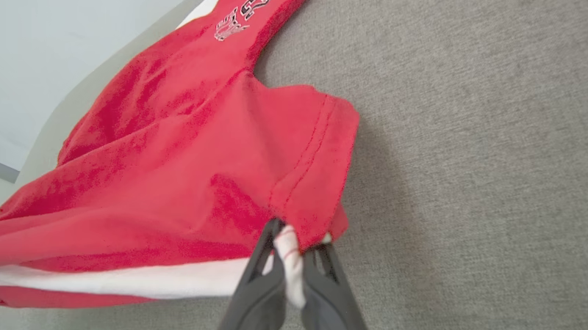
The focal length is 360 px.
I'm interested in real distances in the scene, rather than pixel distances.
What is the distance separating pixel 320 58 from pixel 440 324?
16.5cm

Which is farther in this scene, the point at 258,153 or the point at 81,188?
the point at 81,188

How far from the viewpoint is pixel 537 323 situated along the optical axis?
126 mm

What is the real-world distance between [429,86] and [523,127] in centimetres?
4.8

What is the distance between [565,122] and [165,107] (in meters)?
0.27

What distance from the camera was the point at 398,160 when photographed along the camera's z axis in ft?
0.58

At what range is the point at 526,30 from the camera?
165mm

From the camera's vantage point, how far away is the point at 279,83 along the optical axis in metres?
0.25

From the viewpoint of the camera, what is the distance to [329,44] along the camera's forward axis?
234 millimetres

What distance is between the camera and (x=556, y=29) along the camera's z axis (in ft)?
0.52

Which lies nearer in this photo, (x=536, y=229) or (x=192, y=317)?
(x=536, y=229)

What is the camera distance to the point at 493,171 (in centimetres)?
15.2

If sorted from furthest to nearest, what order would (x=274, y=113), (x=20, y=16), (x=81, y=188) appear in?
(x=20, y=16) → (x=81, y=188) → (x=274, y=113)

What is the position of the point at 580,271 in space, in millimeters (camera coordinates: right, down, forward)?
(101, 38, 124)

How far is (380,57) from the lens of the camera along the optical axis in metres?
0.21

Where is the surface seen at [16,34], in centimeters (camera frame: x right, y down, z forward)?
(-63.5, -29.9, 82.7)

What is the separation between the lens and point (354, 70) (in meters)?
0.21

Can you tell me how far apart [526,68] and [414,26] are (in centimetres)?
6.5

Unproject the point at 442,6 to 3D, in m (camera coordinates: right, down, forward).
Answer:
(0.079, -0.085, 0.195)

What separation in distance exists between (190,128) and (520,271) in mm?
200

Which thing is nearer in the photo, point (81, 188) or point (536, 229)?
point (536, 229)

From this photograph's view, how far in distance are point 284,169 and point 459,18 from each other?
0.12 metres

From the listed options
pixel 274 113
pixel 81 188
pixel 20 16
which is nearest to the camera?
pixel 274 113
